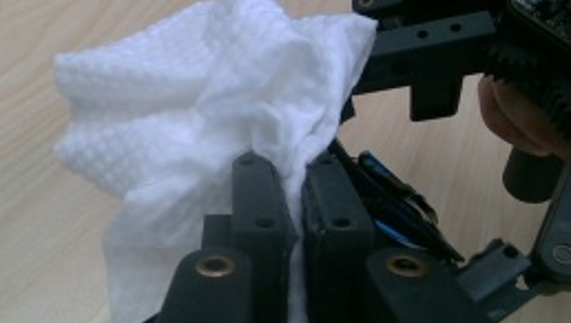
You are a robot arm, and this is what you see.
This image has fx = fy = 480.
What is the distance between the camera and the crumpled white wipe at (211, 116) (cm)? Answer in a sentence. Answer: Looking through the camera, the crumpled white wipe at (211, 116) is about 10.7 cm away.
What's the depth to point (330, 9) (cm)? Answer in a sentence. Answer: The depth of point (330, 9) is 40.5 cm.
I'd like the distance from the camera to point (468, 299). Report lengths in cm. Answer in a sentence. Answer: The range from the camera to point (468, 299) is 6.4 cm.
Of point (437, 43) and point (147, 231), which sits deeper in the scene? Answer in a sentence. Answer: Of point (437, 43) and point (147, 231), the one with the larger depth is point (437, 43).
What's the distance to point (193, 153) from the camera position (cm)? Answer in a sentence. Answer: The camera sees point (193, 153) at a depth of 10.4 cm.
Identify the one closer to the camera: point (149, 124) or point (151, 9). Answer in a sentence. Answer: Between point (149, 124) and point (151, 9), the one that comes first in depth is point (149, 124).
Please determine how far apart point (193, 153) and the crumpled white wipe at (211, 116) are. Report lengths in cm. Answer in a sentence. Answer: The direct distance between point (193, 153) and the crumpled white wipe at (211, 116) works out to 1.0 cm.
